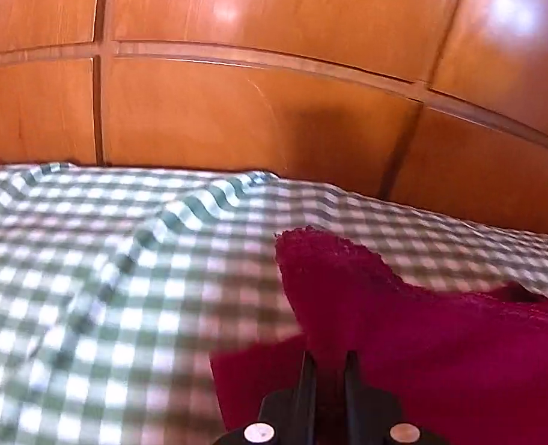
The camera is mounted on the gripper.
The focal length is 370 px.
The 3D distance between the spot at pixel (529, 12) and the spot at pixel (131, 401) comes to 22.0 in.
With the spot at pixel (147, 274) set to zero depth, the spot at pixel (529, 12) sits at 1.8 in.
Seen from the camera, the spot at pixel (131, 401) lies at a depth of 7.6 in.
The photo places the spot at pixel (188, 277) at a depth of 11.0 in.
The spot at pixel (194, 12) sits 14.0 in from the camera.
The depth of the spot at pixel (164, 385) is 8.1 in.
